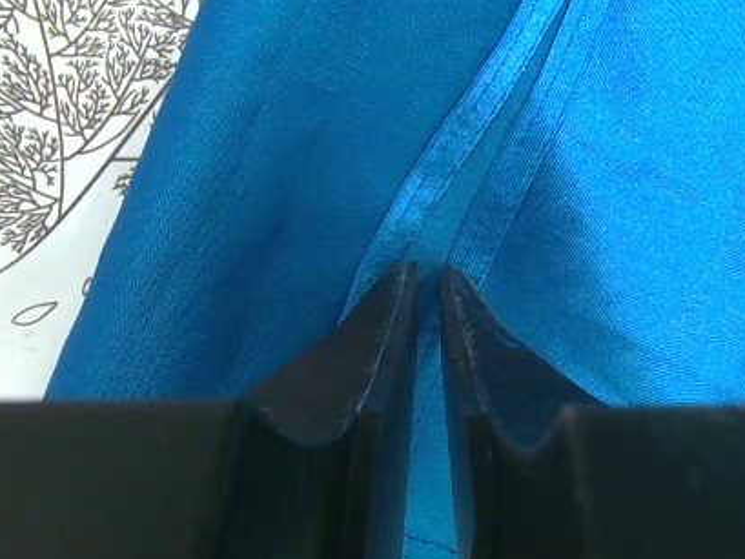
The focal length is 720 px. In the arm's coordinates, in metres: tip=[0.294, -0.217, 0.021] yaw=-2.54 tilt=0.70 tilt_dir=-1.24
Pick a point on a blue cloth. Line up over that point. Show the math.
Blue cloth: pixel (653, 42)
Going straight down, the gripper lands at: (427, 282)
Error right in the image ≈ 0.047 m
Error up in the image ≈ 0.049 m
Image right, in the arm's axes = (cos(yaw), sin(yaw)) = (cos(-2.54), sin(-2.54)) = (-0.824, -0.566)
Image up, in the arm's axes = (-sin(yaw), cos(yaw)) = (0.566, -0.824)
Move = error right · image right + error up · image up = 0.047 · (-0.824, -0.566) + 0.049 · (0.566, -0.824) = (-0.011, -0.067) m
New position = tip + move = (0.294, -0.217) + (-0.011, -0.067) = (0.283, -0.284) m
Distance to move = √((-0.011)² + (-0.067)²) = 0.068 m
Already lined up (within 0.02 m)? 0.068 ≥ 0.02, so no
